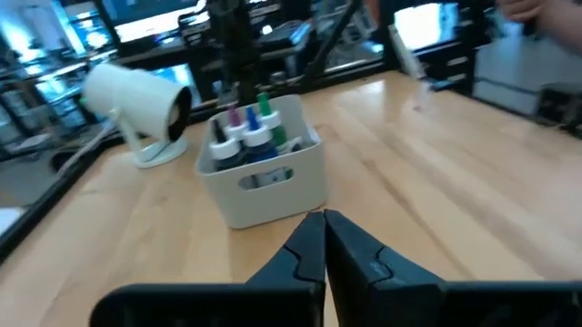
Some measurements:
<question>Measure how far the point at x=116, y=35 and the bin located at x=274, y=186 are from each other. (in meters) Just the number.</question>
<answer>1.148</answer>
<question>how far away is the point at x=394, y=73 from the point at x=145, y=50
(in meters) Just the number.</question>
<answer>0.996</answer>
<question>I want to know how far the bin located at x=274, y=186 is from the camera. (in meters) Just the number.</question>
<answer>0.313</answer>
<question>So which is further, the point at x=394, y=73 or the point at x=55, y=96?</question>
<answer>point at x=55, y=96</answer>
<question>How much extra depth does the point at x=116, y=35 have over the point at x=162, y=173, in meters? Just the number.</question>
<answer>0.583</answer>
<question>What's the camera's distance to the point at x=26, y=113, in meters? Just the number.</question>
<answer>3.481</answer>
<question>What is the distance between the camera and the point at x=145, y=50, in meters? Just the number.</question>
<answer>1.192</answer>
<question>At what distance from the camera does the point at x=389, y=143 appear, in meters? Just the number.</question>
<answer>0.439</answer>
